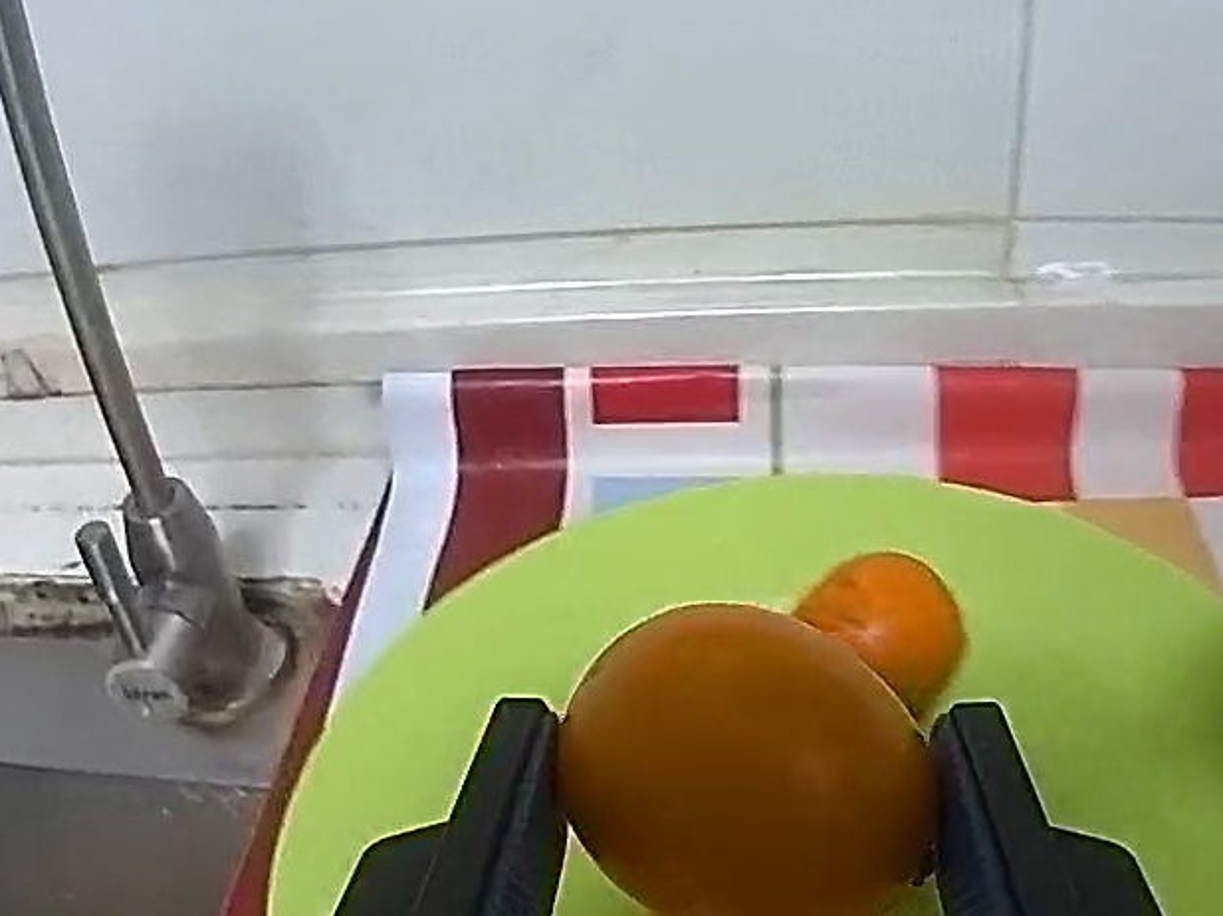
**Question:** Grasp planning: width of the large orange located at (742, 774)? No need to be exact.
**Answer:** 36 mm.

**Question:** What is the distance between the camera and the large orange located at (742, 774)? No need to be exact.
**Answer:** 106 mm.

